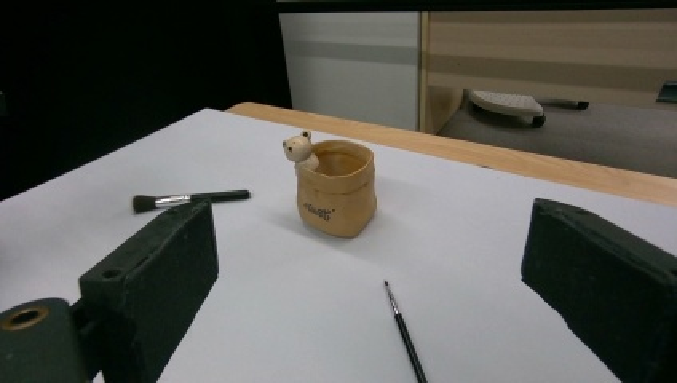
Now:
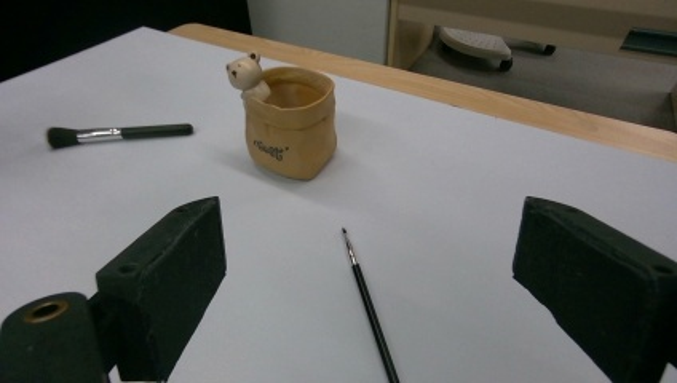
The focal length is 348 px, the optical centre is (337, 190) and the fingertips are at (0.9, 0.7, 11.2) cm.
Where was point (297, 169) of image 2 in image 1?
[342, 228]
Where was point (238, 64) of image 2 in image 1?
[293, 141]
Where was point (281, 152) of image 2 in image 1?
[329, 213]
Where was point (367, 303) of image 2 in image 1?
[409, 350]
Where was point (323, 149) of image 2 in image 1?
[365, 210]
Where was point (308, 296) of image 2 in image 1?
[355, 343]
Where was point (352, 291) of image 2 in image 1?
[394, 339]
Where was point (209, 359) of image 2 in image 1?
out of view
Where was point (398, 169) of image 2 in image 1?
[434, 227]
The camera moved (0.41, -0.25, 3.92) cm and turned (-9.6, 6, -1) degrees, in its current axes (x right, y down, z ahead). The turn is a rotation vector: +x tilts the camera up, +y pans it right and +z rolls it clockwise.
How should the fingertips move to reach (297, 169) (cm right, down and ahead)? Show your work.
Same point in image 1: (342, 228)
Lens distortion: small
With the camera's turn undone = (342, 228) rotated by (9.6, -6, 1) degrees = (305, 169)
Parallax in x = 305 - 297 = 8 px, too small to triangulate
Depth by eye ≈ 30.5 cm
Right of the camera = (x - centre x) × depth / focal length = (297 - 337) × 30.5 / 348 = -3.5 cm
Down from the camera = (y - centre y) × depth / focal length = (169 - 190) × 30.5 / 348 = -1.8 cm
From the fingertips = (right, down, depth) - fingertips = (-3.5, -1.8, 30.5) - (0.9, 0.7, 11.2) = (-4.4, -2.5, 19.3) cm
Between the fingers? no
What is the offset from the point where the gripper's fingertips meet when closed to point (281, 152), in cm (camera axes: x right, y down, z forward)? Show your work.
Same point in image 1: (329, 213)
Lens distortion: small
With the camera's turn undone = (329, 213) rotated by (9.6, -6, 1) degrees = (292, 154)
Parallax in x = 292 - 281 = 11 px
Pixels from centre = 292 - 337 = -45 px
Depth = (focal length × move right - pixels from centre × move ahead) / parallax = (348 × 0.41 - (-45) × 3.92) / 11 = (142.68 - (-176.4)) / 11 = 319.08 / 11 = 29.0 cm
Right of the camera = (x - centre x) × depth / focal length = (281 - 337) × 29.0 / 348 = -4.7 cm
Down from the camera = (y - centre y) × depth / focal length = (152 - 190) × 29.0 / 348 = -3.2 cm
From the fingertips = (right, down, depth) - fingertips = (-4.7, -3.2, 29.0) - (0.9, 0.7, 11.2) = (-5.6, -3.9, 17.8) cm
Between the fingers? no
